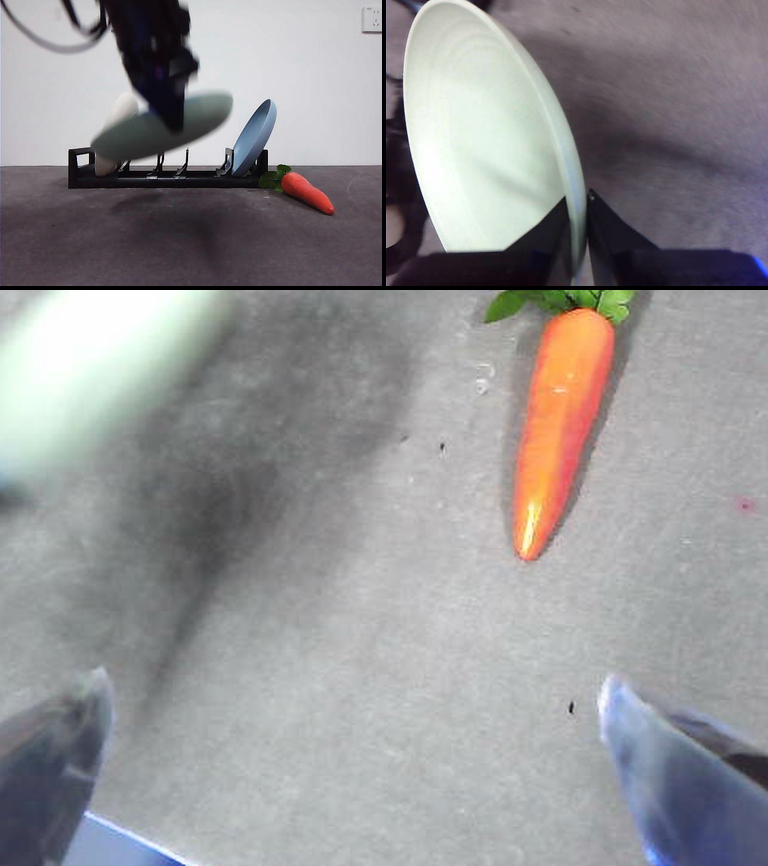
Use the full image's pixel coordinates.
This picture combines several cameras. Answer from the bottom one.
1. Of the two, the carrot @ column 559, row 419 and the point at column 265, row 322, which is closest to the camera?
carrot @ column 559, row 419
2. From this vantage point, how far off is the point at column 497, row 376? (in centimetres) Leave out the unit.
42
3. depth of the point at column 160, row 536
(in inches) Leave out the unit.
17
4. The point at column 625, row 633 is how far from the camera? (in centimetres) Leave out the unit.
34
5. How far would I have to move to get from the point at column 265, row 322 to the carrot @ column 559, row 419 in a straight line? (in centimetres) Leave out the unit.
23
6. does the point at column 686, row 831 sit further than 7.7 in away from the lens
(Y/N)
N
